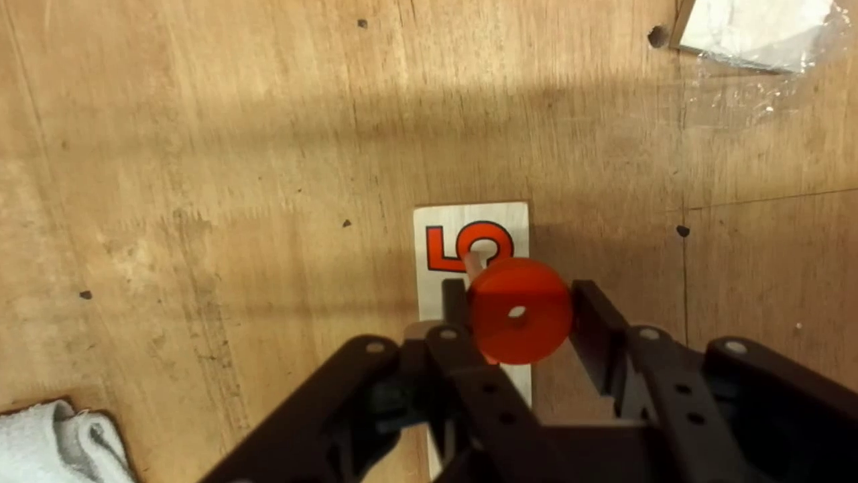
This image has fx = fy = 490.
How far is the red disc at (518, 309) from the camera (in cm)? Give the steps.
Physical size ≈ 3.5 cm
Opposite edges: (514, 257), (523, 364)
Size in pixels = √((523 - 514)² + (364 - 257)²) = 107 px
Distance from the camera = focal length · physical size / size in pixels = 490 · 3.5 / 107 = 16.0 cm
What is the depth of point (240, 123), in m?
0.23
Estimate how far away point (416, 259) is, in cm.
24.3
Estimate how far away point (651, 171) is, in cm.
23.0
